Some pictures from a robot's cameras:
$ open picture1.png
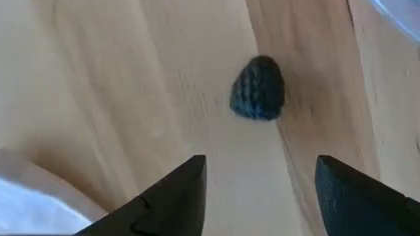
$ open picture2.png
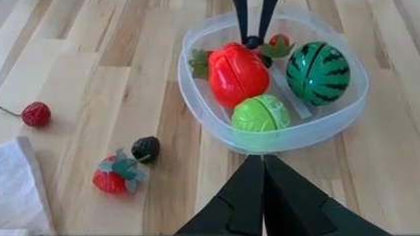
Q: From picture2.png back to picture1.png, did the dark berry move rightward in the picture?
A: yes
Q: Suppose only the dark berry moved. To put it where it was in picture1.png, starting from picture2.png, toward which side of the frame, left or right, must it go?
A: right
